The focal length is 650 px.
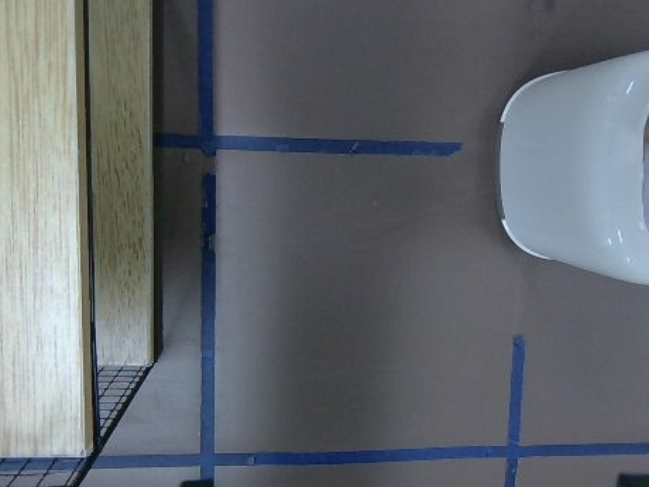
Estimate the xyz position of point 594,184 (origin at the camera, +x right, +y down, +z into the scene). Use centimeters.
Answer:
(14.2, -3.1, 33.7)

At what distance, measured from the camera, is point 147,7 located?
44.4 centimetres

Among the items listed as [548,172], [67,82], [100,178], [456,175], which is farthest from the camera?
[456,175]

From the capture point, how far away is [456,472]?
51.3 centimetres

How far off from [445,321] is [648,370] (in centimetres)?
17.5

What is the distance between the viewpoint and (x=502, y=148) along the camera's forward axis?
0.473 metres

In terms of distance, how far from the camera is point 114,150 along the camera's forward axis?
1.483ft

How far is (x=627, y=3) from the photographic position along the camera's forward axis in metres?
0.477

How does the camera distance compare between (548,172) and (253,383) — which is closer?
(548,172)

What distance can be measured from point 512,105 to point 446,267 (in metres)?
0.128

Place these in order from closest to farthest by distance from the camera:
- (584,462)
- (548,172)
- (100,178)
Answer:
1. (548,172)
2. (100,178)
3. (584,462)

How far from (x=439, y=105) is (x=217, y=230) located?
0.185 metres

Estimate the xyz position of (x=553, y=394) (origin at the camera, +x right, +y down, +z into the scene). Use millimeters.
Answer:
(183, 121, 511)

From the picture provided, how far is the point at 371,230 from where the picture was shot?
48.5 cm

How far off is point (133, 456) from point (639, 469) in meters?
0.406

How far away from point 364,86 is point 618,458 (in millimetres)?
362

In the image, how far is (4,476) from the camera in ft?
1.576

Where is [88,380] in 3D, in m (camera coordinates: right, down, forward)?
(-0.109, 0.063, 0.307)

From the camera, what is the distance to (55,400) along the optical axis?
1.003 feet

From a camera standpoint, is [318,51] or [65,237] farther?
[318,51]

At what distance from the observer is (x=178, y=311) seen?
482 mm

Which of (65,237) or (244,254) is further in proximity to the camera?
(244,254)

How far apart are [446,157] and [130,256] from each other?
23.7cm
